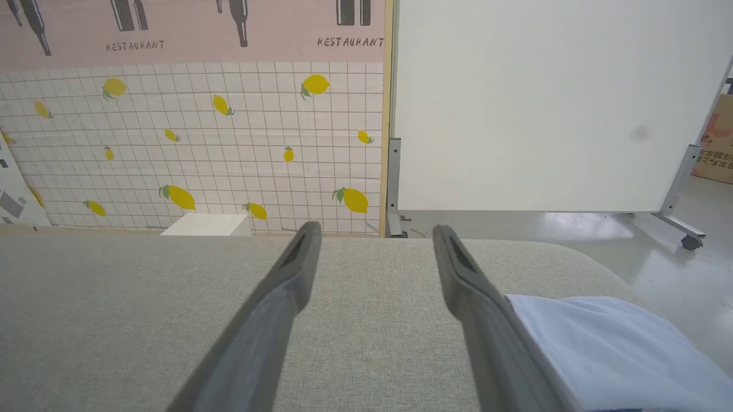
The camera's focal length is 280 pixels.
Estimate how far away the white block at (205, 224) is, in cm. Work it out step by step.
Real span ≈ 24.4 cm
Edges: (172, 224), (249, 225)
Span in pixels = sqrt((249 - 172)^2 + (225 - 224)^2) = 77 px
Distance from the camera = focal length * real span / span in pixels = 280 * 24.4 / 77 = 88.7 cm
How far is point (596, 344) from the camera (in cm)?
21.2
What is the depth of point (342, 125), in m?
0.841
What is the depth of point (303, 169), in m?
0.902
